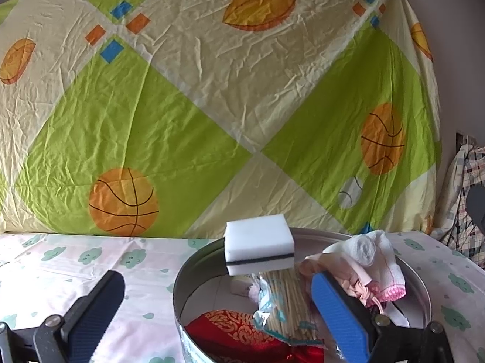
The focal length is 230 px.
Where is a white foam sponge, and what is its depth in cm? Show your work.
Location: (257, 245)
Opposite edges: (224, 249), (293, 240)
Apparent size = √((293 − 224)² + (249 − 240)²) = 70 px
Physical size ≈ 5.6 cm
Distance from the camera = focal length × physical size / apparent size = 230 × 5.6 / 70 = 18.4 cm
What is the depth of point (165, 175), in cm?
38.6
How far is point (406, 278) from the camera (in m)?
0.179
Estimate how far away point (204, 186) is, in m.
0.403
